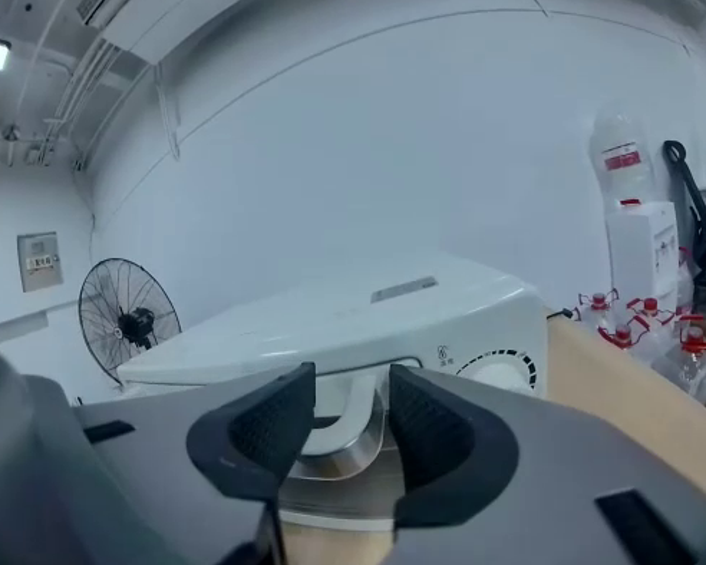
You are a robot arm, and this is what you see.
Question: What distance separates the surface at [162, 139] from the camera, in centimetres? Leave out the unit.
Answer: 107.8

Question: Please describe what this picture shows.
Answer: A gripper with dark finger pads is positioned around the handle of a white appliance with a dial, in a white-walled room with a fan and several large clear bottles with red caps.

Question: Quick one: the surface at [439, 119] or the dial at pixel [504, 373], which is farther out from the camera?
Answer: surface at [439, 119]

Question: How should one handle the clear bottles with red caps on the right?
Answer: Lift each one by its red carrying handle, and keep it upright.

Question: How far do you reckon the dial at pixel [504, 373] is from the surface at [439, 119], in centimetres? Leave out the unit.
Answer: 110.1

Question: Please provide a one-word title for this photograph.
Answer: Gripping

